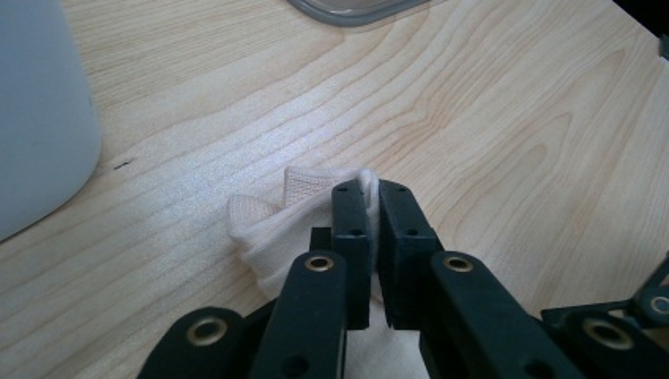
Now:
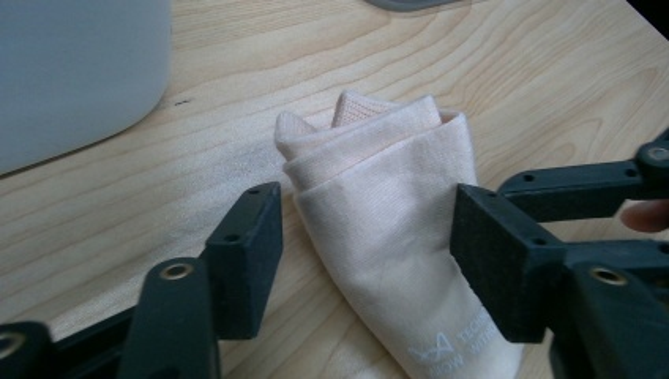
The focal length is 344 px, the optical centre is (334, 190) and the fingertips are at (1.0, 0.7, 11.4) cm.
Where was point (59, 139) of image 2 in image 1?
out of view
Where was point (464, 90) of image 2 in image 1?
[427, 104]
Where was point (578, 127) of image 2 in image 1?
[548, 125]
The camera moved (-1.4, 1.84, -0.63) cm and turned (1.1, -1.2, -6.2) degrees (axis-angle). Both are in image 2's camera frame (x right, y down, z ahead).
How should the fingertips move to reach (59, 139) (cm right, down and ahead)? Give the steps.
Match in image 1: out of view, so can't triangulate
Depth by eye ≈ 9.6 cm
Right of the camera = (x − centre x) × depth ÷ focal length = (59 − 334) × 9.6 ÷ 344 = -7.7 cm
Down from the camera = (y − centre y) × depth ÷ focal length = (139 − 190) × 9.6 ÷ 344 = -1.4 cm
Offset = (right, down, depth) − fingertips = (-7.7, -1.4, 9.6) − (1.0, 0.7, 11.4) = (-8.7, -2.1, -1.8) cm
Between the fingers? no
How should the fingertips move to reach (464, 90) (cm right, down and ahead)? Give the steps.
Match in image 1: (427, 104)
Lens distortion: small
Without the rotation = (427, 104) rotated by (-1.1, 1.2, 6.2) degrees = (443, 121)
Parallax in y = 121 − 90 = 31 px
Pixels from centre = 121 − 190 = -69 px
Depth = (focal length × move down − pixels from centre × move ahead) ÷ parallax = (344 × 1.84 − (-69) × (-0.63)) ÷ 31 = (632.96 − 43.47) ÷ 31 = 589.49 ÷ 31 = 19.0 cm
Right of the camera = (x − centre x) × depth ÷ focal length = (464 − 334) × 19.0 ÷ 344 = 7.2 cm
Down from the camera = (y − centre y) × depth ÷ focal length = (90 − 190) × 19.0 ÷ 344 = -5.5 cm
Offset = (right, down, depth) − fingertips = (7.2, -5.5, 19.0) − (1.0, 0.7, 11.4) = (6.2, -6.2, 7.6) cm
Between the fingers? no
